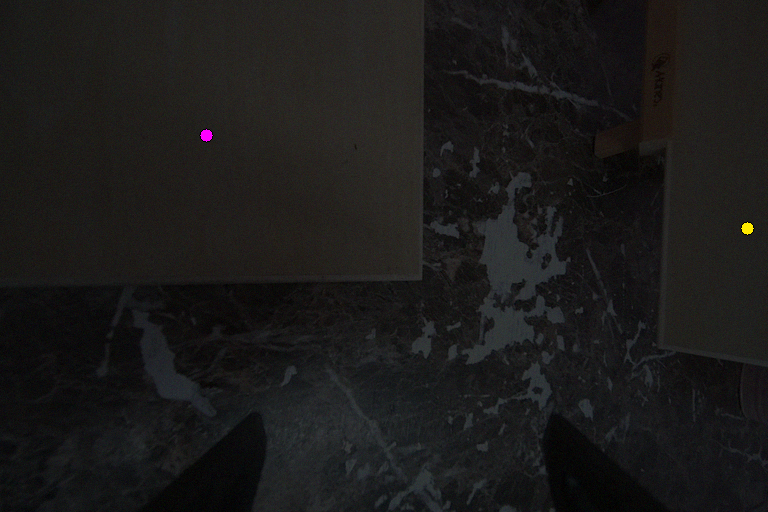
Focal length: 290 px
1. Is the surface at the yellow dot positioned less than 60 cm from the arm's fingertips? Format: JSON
{"estimate": true}
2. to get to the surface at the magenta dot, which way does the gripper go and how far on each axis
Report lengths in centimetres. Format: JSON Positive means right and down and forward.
{"right_cm": -8.6, "down_cm": -7.6, "forward_cm": 7.6}
